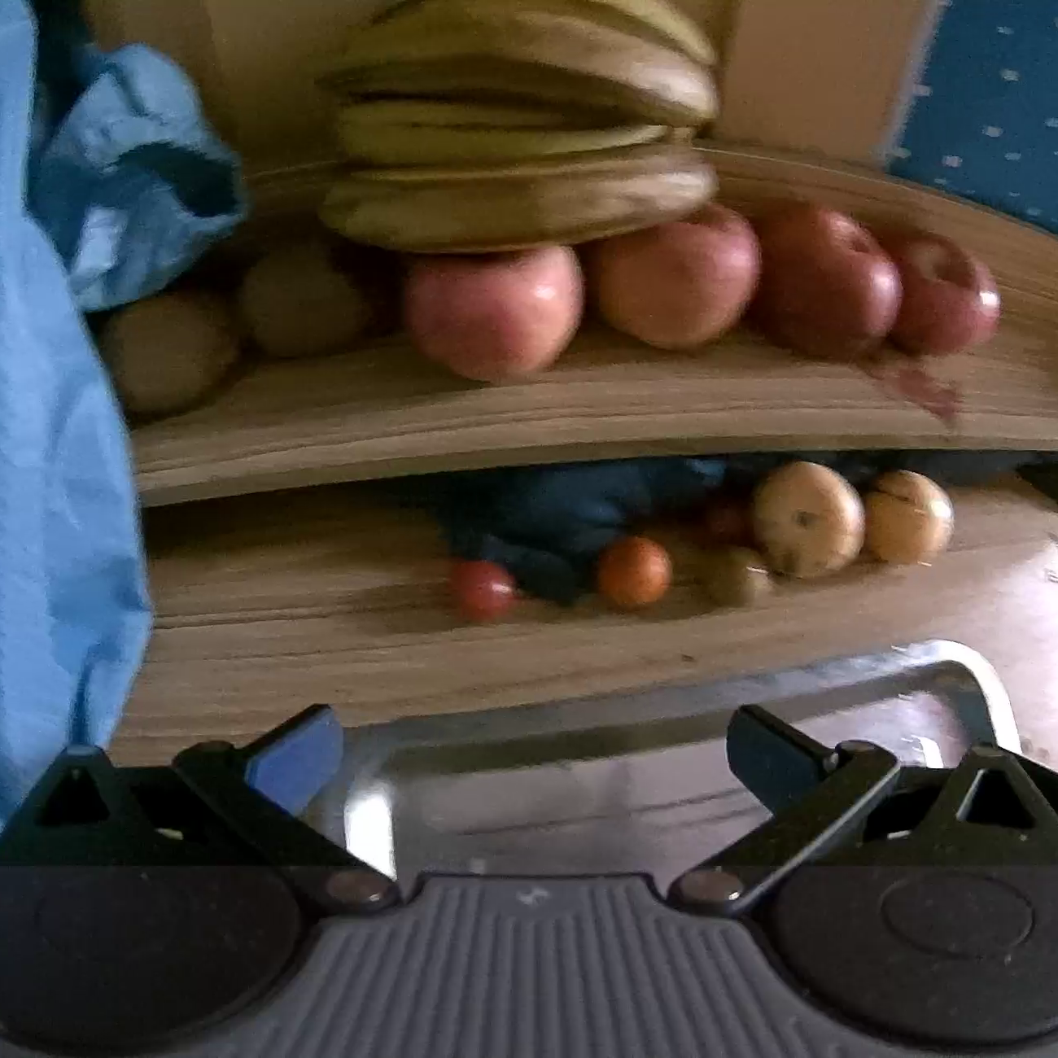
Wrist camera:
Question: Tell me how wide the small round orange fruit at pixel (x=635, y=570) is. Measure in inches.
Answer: 1.2 in

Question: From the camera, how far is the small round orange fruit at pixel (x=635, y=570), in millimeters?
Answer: 237 mm

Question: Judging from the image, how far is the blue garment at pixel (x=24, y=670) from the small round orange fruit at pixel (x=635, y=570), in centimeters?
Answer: 23.1 cm

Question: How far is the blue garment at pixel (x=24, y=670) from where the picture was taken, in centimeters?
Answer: 14.5 cm

